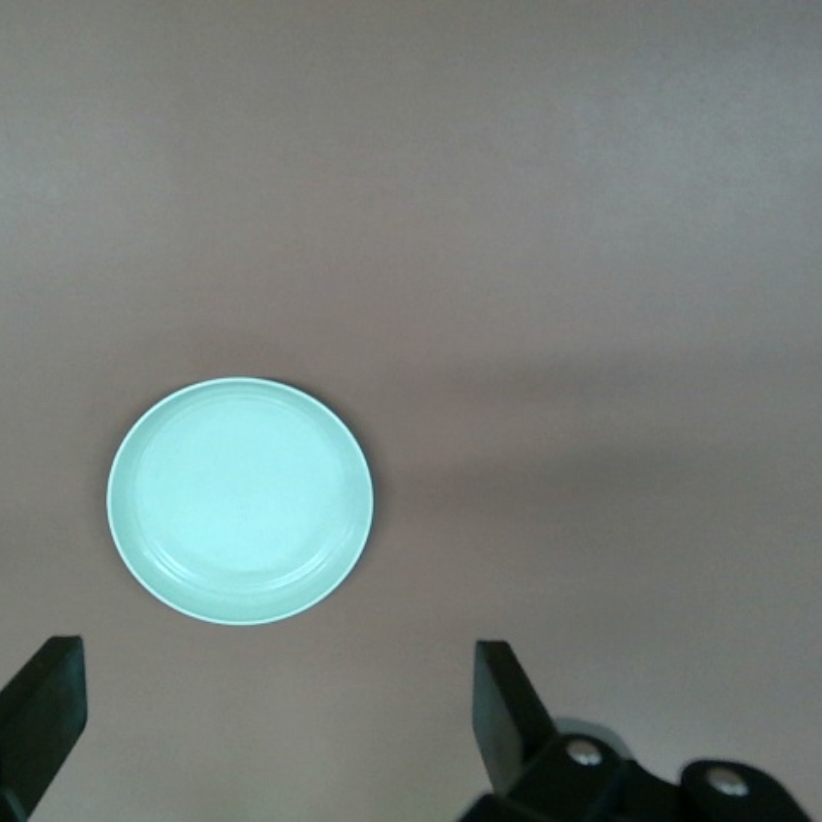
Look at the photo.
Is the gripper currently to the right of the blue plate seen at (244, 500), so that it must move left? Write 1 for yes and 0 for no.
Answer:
1
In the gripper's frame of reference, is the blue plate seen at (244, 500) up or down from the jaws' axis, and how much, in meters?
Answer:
down: 0.050
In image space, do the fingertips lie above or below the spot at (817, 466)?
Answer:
below
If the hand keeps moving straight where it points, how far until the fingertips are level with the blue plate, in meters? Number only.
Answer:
0.353
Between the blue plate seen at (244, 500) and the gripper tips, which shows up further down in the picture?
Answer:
the gripper tips
